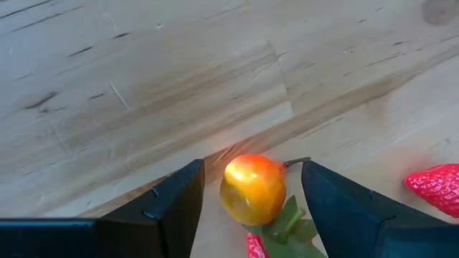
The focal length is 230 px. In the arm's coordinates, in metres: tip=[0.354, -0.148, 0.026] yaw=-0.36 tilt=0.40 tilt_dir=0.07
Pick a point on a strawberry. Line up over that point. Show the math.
Strawberry: at (434, 188)
Spot straight below the gripper: (252, 171)
Offset right in the picture ≈ 0.113 m
Offset up in the picture ≈ -0.019 m
Picture right, in the arm's axes = (cos(yaw), sin(yaw)) = (cos(-0.36), sin(-0.36)) = (0.936, -0.352)
Picture up, in the arm's axes = (-sin(yaw), cos(yaw)) = (0.352, 0.936)
Move = offset right * picture right + offset up * picture up = 0.113 * (0.936, -0.352) + (-0.019) * (0.352, 0.936) = (0.099, -0.058) m
Goal = tip + move = (0.354, -0.148) + (0.099, -0.058) = (0.453, -0.206) m
Length of the move = sqrt(0.099^2 + (-0.058)^2) = 0.115 m
Lined up to begin with (within 0.02 m)? 0.115 >= 0.02, so no
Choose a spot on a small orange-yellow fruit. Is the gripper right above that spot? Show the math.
Small orange-yellow fruit: at (250, 190)
Spot straight below the gripper: (252, 171)
Offset right in the picture ≈ -0.007 m
Offset up in the picture ≈ -0.002 m
Picture right, in the arm's axes = (cos(yaw), sin(yaw)) = (cos(-0.36), sin(-0.36)) = (0.936, -0.352)
Picture up, in the arm's axes = (-sin(yaw), cos(yaw)) = (0.352, 0.936)
Move = offset right * picture right + offset up * picture up = -0.007 * (0.936, -0.352) + (-0.002) * (0.352, 0.936) = (-0.007, 0.001) m
Goal = tip + move = (0.354, -0.148) + (-0.007, 0.001) = (0.347, -0.147) m
Length of the move = sqrt((-0.007)^2 + 0.001^2) = 0.007 m
Lined up (within 0.02 m)? 0.007 < 0.02, so yes
